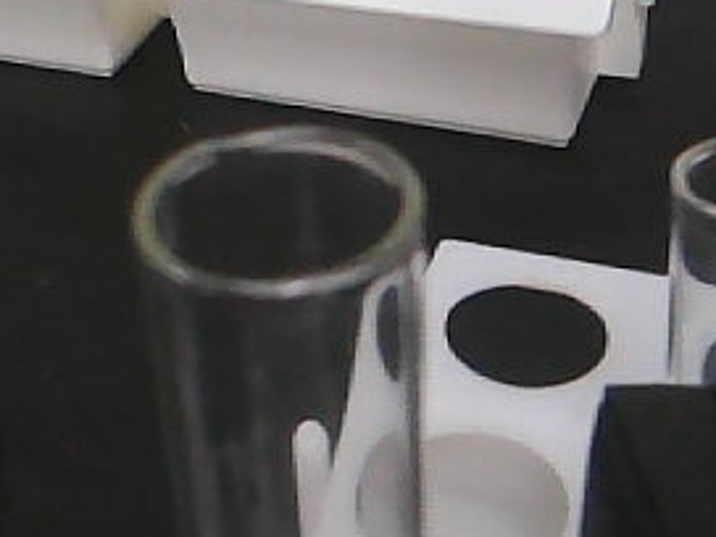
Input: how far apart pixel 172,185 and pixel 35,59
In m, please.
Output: 0.384 m
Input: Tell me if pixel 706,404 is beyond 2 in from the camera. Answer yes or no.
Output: Yes
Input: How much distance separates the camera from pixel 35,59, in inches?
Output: 17.8 in
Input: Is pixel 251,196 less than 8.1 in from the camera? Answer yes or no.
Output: Yes
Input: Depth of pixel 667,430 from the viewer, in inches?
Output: 4.2 in
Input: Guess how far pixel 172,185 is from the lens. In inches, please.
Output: 3.4 in
